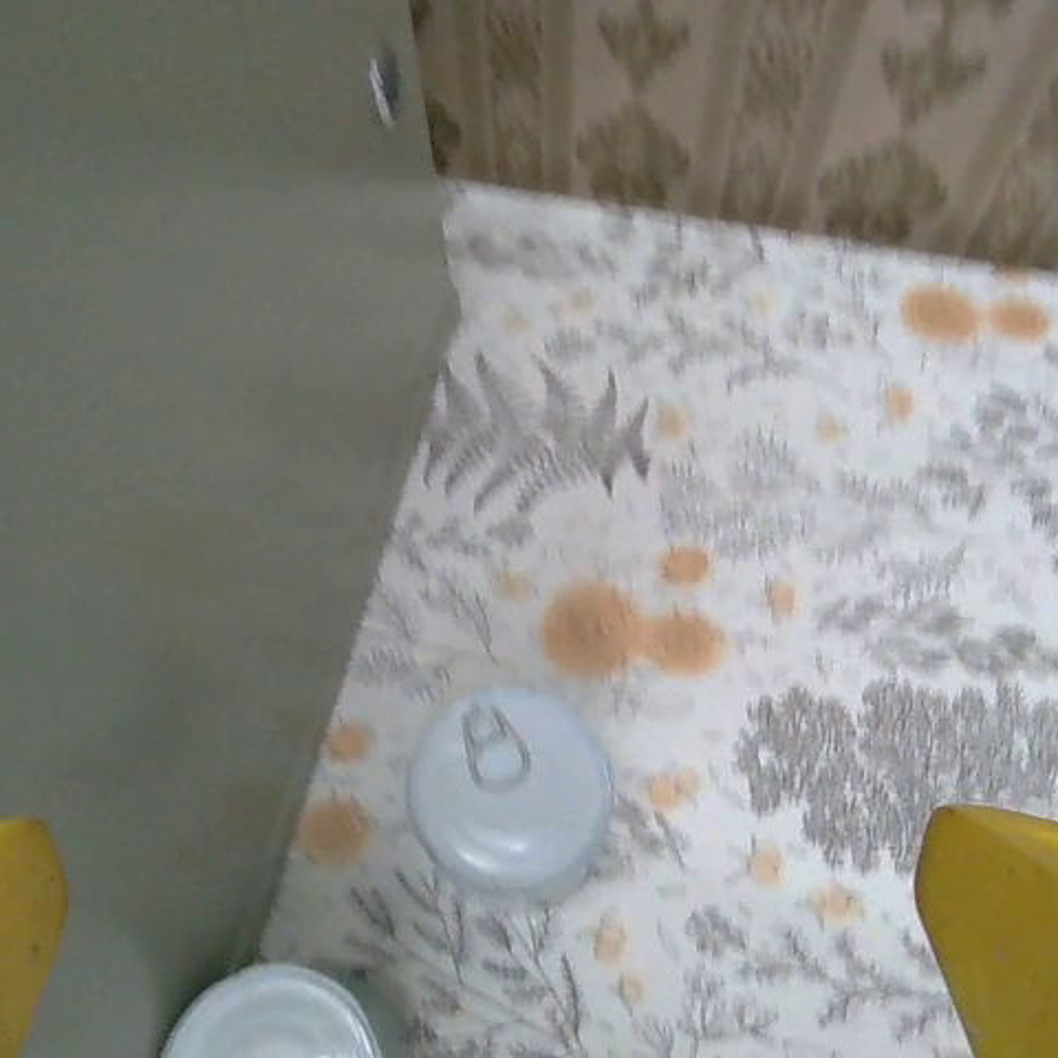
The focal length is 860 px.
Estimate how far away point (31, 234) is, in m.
0.159
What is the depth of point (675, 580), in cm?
40.5
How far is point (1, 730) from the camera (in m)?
0.173
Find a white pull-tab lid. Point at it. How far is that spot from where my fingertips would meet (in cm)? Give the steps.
Where the fingertips would meet: at (491, 856), depth ≈ 9.3 cm
White pull-tab lid: at (510, 792), depth ≈ 30.7 cm
Forward = object depth - fingertip depth = 30.7 - 9.3 = 21.4 cm
Right of the fingertips ≈ 0.9 cm
Down from the fingertips ≈ 5.9 cm
Straight-line distance = √(forward² + right² + down²) = √(21.4² + 0.9² + 5.9²) = 22.2 cm
